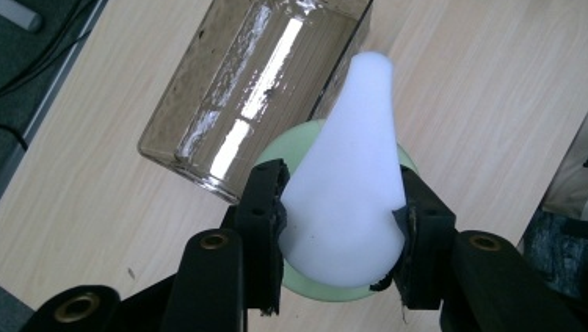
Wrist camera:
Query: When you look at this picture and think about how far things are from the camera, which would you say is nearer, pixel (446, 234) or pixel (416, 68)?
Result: pixel (446, 234)
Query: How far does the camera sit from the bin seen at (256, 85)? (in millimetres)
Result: 422
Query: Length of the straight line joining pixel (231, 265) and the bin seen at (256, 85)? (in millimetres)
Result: 379
